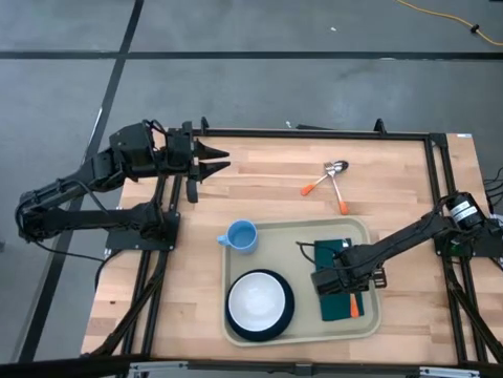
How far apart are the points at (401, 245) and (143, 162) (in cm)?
54.9
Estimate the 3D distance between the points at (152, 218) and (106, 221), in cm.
11.0
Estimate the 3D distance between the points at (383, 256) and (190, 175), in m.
0.44
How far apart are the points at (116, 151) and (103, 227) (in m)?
0.32
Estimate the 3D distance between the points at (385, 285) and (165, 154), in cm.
62.4
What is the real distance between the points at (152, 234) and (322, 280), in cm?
51.1
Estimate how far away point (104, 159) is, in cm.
67.4
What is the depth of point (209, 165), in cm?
73.1
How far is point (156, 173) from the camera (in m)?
0.71
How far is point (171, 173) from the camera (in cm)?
71.8
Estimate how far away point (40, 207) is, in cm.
69.3
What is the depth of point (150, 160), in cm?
69.4
